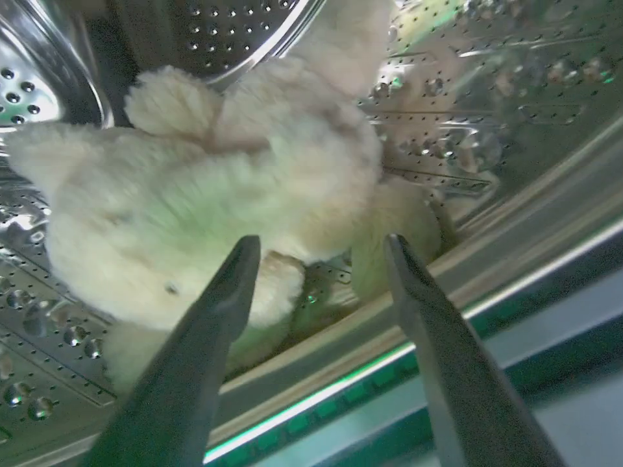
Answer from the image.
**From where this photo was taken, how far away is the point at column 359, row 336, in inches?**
5.3 in

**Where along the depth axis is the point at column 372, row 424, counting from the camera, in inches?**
4.7 in

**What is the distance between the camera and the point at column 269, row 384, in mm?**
137 mm

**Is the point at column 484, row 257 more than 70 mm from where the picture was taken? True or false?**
true

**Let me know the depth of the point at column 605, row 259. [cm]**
9.0 cm

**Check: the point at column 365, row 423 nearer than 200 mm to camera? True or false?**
true

